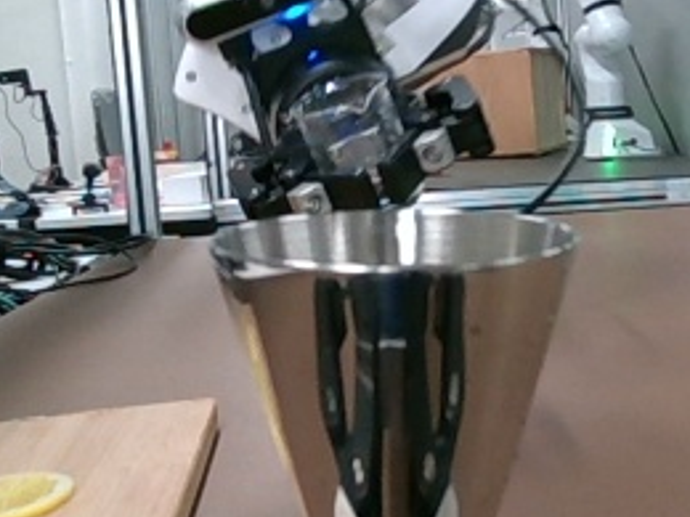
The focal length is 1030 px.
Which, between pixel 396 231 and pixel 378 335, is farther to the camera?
pixel 396 231

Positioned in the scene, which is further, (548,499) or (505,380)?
(548,499)

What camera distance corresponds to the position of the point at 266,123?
45.4 centimetres

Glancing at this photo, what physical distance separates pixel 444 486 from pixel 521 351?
17 millimetres

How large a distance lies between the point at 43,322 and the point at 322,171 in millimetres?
690

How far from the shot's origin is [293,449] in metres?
0.117

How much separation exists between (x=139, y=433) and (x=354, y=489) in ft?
1.603

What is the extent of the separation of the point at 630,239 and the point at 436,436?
125.5cm

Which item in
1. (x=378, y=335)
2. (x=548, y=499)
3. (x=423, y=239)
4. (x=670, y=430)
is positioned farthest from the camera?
(x=670, y=430)

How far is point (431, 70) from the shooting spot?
0.508 meters

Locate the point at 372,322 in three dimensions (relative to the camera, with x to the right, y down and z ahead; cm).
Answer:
(0.3, 0.6, 10.5)

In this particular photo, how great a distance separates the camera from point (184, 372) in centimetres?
79.8

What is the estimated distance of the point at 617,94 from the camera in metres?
2.843

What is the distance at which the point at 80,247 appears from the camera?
4.992 ft

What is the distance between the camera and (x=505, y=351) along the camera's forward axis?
0.112 metres

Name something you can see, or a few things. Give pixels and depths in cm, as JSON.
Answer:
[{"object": "jigger", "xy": [391, 391], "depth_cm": 10.8}]

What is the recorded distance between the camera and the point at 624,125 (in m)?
2.828

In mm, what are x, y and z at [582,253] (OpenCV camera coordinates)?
(293, -7, 1241)
